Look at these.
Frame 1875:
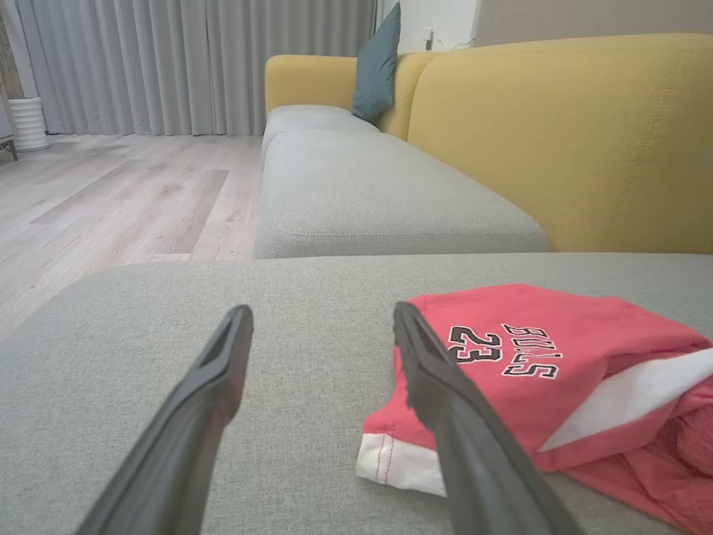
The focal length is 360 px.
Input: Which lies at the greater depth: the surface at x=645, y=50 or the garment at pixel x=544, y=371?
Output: surface at x=645, y=50
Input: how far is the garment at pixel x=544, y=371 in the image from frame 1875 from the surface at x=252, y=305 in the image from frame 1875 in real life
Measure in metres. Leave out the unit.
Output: 0.251
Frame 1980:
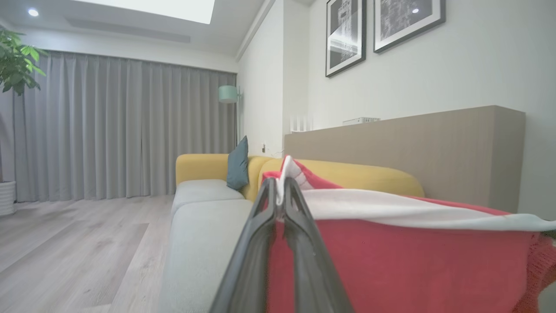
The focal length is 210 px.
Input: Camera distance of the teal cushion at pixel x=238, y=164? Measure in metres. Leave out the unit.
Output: 1.936
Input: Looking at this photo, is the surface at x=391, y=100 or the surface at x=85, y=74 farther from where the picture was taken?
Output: surface at x=85, y=74
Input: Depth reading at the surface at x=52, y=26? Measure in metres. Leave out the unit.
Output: 2.595
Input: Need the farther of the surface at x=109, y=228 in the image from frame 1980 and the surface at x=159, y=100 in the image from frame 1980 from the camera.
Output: surface at x=159, y=100 in the image from frame 1980
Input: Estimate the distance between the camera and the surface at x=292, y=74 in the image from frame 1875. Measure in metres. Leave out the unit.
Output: 2.592
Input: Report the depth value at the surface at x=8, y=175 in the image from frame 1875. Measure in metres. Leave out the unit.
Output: 1.923
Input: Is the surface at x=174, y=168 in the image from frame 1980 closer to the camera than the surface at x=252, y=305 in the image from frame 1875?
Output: No.
